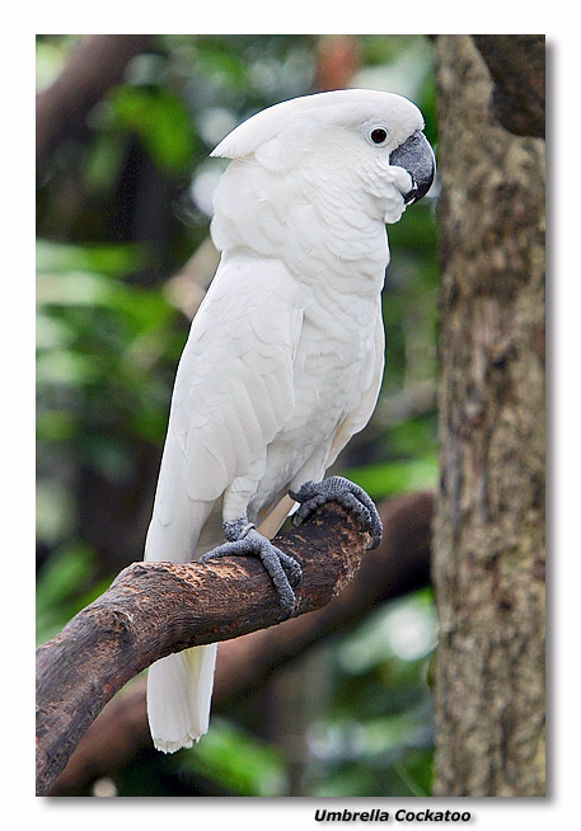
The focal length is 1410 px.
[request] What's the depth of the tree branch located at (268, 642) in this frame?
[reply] The camera is 113.1 centimeters from the tree branch located at (268, 642).
